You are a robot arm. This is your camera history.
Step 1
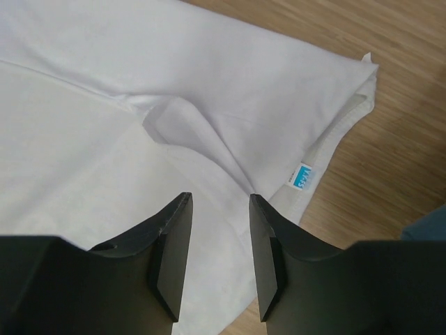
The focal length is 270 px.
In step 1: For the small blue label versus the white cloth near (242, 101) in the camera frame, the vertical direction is down.
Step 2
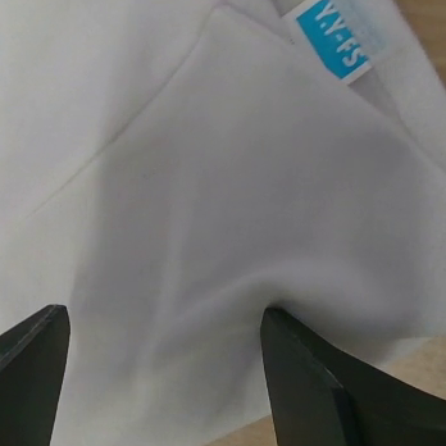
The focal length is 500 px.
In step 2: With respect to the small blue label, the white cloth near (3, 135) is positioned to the left in the frame.
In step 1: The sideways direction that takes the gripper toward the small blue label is right.
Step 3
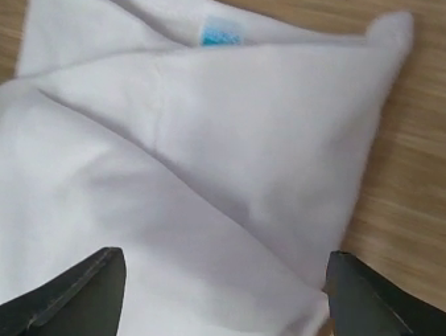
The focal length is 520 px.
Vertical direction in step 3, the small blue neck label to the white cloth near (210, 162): down.
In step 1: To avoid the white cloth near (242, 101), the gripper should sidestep left.
